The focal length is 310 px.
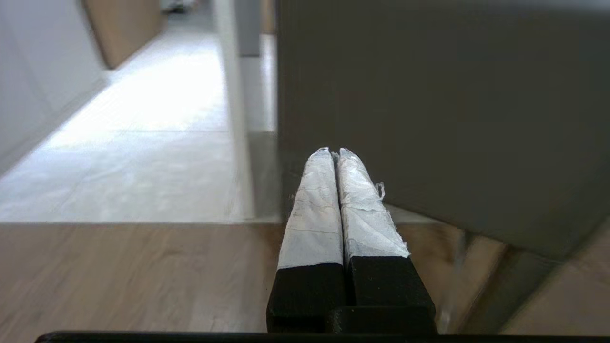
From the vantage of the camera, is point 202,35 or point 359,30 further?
point 202,35

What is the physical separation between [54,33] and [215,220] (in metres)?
1.298

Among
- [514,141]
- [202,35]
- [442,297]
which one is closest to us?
[514,141]

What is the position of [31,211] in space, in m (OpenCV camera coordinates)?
(-0.965, 0.133, 1.087)

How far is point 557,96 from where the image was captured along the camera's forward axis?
0.258 meters

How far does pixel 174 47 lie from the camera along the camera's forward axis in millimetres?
2450

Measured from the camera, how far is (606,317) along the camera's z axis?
2.787 feet

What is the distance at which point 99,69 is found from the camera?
1814mm

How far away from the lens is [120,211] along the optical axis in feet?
3.596

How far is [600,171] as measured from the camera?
0.277 m

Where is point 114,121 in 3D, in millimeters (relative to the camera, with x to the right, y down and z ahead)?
(-968, -267, 1566)

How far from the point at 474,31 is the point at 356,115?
13.4 centimetres

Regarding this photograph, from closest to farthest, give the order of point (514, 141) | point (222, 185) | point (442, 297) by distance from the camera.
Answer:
point (514, 141) < point (442, 297) < point (222, 185)

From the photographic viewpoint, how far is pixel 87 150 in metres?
1.368

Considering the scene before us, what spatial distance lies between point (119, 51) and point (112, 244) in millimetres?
1754

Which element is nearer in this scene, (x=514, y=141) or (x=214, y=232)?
(x=514, y=141)

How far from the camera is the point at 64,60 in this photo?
60.65 inches

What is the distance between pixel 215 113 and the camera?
1654 mm

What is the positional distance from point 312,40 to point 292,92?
0.066 m

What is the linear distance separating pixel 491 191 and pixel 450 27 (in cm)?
17.7

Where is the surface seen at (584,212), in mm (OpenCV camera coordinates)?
(278, 38, 304)

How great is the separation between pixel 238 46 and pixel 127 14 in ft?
6.897
